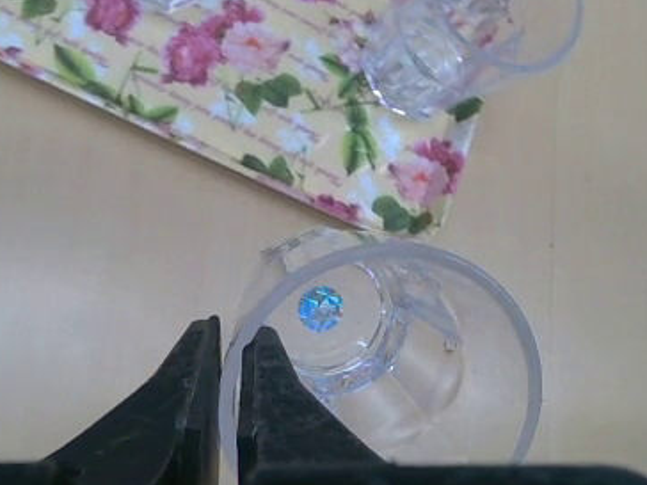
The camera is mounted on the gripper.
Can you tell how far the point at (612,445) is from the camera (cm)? 40.6 cm, roughly.
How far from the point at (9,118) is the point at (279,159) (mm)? Close to 136 mm.
